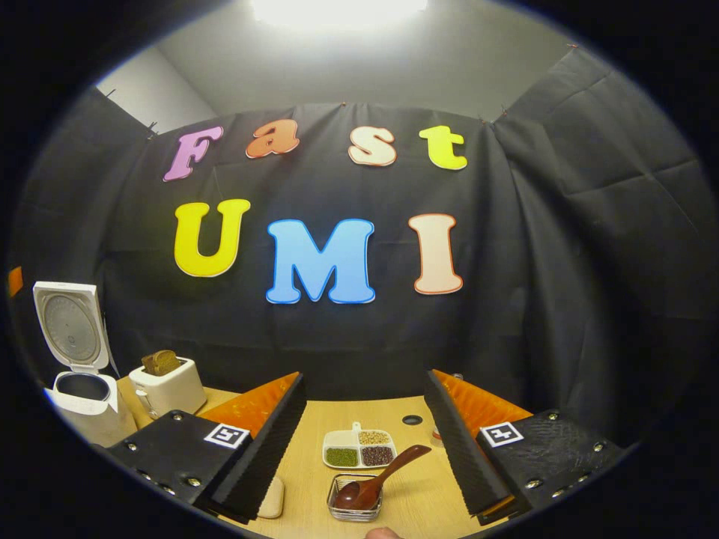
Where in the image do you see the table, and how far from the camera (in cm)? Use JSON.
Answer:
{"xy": [401, 419], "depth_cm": 50.9}

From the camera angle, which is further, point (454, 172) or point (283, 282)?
point (454, 172)

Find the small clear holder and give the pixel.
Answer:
[354,507]

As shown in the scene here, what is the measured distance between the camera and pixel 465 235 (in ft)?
2.566

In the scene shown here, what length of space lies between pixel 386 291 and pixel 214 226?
63.8 centimetres

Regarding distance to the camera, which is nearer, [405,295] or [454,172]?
[405,295]

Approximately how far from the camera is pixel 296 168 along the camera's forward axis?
788mm

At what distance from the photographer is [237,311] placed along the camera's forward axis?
0.695 metres

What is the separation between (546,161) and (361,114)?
0.822 metres

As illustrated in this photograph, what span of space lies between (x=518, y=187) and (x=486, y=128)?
471 mm

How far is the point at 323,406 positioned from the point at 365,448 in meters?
0.250

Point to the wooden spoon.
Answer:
(378,479)

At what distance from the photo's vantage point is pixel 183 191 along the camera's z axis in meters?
0.704

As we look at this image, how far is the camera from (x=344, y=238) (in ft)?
2.488

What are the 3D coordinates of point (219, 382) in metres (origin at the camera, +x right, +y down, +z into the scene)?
(-0.500, 0.450, 0.657)

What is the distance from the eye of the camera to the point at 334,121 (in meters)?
0.859

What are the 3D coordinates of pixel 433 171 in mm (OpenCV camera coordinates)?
(285, -434, 837)

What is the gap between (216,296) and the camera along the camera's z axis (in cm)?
69.0

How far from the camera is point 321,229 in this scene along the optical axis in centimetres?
75.9

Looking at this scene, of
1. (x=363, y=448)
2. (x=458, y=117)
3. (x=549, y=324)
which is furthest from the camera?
(x=458, y=117)
